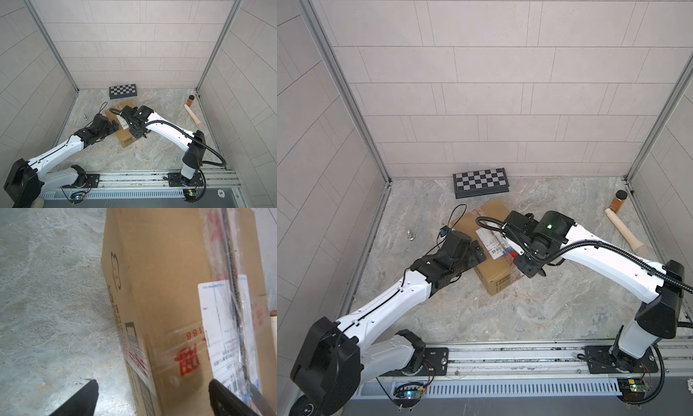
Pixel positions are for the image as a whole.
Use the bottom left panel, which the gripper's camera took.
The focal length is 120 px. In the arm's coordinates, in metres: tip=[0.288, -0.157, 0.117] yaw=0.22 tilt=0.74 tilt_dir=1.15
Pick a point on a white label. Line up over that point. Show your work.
White label: at (224, 323)
Spot straight below the gripper: (118, 359)
Offset right in the picture ≈ 0.069 m
Offset up in the picture ≈ 0.047 m
Picture right, in the arm's axes = (cos(yaw), sin(yaw)) = (cos(0.22), sin(0.22)) = (0.976, 0.218)
Picture up, in the arm's axes = (-sin(yaw), cos(yaw)) = (-0.218, 0.976)
Move = offset right × picture right + offset up × picture up = 0.069 × (0.976, 0.218) + 0.047 × (-0.218, 0.976) = (0.057, 0.061) m
Target = tip + move = (0.288, -0.157) + (0.057, 0.061) = (0.345, -0.096) m
Length of the move = √(0.057² + 0.061²) = 0.083 m
Already lined up (within 0.02 m)? 0.083 ≥ 0.02, so no
